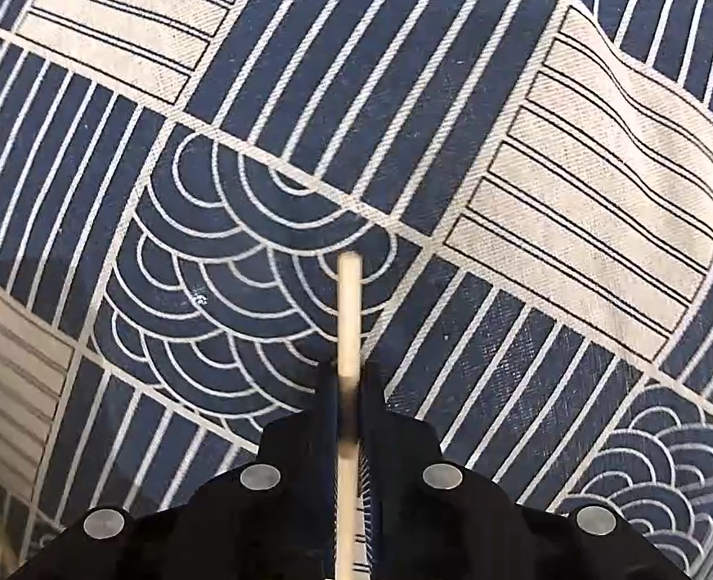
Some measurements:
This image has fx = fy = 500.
Tell me the distance from the viewpoint to point 668,368. Measure in meters. Return JSON. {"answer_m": 0.120}
Estimate the real-world distance between point 356,3 and point 8,407. Measure in meters. Return JSON. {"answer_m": 0.158}
What depth does the camera see point 654,49 at (meters)? Return JSON. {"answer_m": 0.107}
Point 91,17 closer than 0.06 meters to the lens? Return JSON. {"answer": false}
How much extra distance from the camera does point 8,407 have compared with point 356,3 (meters)? Return JSON. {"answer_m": 0.022}
Is point 667,55 out past 0.2 meters from the camera? Return JSON. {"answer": false}
Guess how far point 612,151 is from the lens. Measure in meters. Return JSON. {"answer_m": 0.112}
